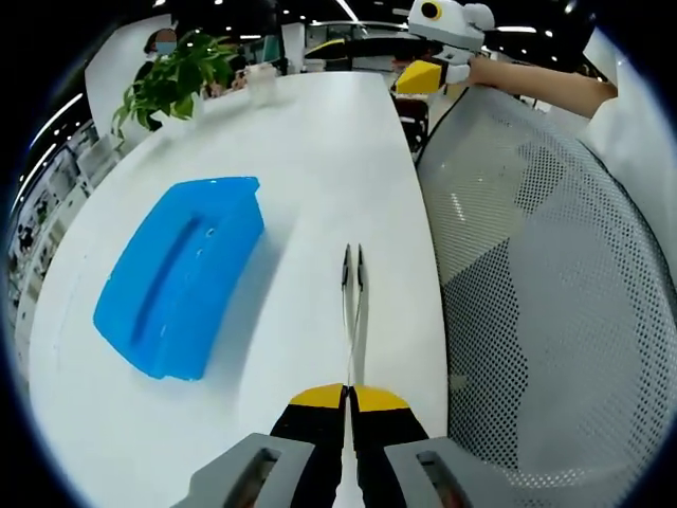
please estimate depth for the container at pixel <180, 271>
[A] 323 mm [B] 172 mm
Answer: B
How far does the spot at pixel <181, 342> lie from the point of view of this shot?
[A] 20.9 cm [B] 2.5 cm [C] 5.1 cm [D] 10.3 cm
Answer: D
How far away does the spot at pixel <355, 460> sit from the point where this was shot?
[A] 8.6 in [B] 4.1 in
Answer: B
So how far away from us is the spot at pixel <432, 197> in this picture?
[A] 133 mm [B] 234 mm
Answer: B
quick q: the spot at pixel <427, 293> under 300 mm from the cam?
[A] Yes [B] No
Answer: A
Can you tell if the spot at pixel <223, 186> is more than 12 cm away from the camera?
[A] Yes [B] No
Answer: A
